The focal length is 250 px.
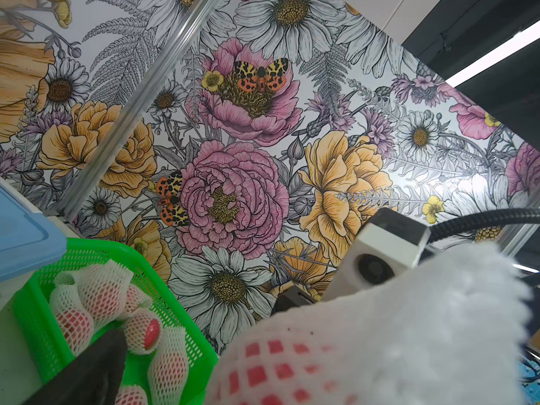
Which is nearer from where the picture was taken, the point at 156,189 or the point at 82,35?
the point at 82,35

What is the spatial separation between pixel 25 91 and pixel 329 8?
2.479ft

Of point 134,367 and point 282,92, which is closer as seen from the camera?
point 134,367

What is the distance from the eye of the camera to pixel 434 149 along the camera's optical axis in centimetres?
73.4

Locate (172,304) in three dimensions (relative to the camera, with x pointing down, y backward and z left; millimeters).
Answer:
(210, -546, 216)

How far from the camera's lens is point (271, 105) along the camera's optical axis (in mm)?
730

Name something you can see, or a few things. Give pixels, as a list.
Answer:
- netted apple (288, 379)

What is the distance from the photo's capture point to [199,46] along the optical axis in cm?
72.5

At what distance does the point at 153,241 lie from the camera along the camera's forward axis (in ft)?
2.441

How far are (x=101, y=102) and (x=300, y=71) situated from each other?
543 mm

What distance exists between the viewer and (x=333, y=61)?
2.381 feet

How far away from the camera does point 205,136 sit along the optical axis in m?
0.734

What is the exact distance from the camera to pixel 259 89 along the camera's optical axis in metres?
0.729

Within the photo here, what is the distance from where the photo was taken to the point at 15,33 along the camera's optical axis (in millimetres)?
382

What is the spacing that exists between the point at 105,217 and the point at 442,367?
0.873 metres

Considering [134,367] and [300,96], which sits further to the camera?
[300,96]

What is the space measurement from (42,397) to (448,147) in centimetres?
88.5

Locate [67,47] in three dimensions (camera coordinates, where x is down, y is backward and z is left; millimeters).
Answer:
(-287, -469, 402)
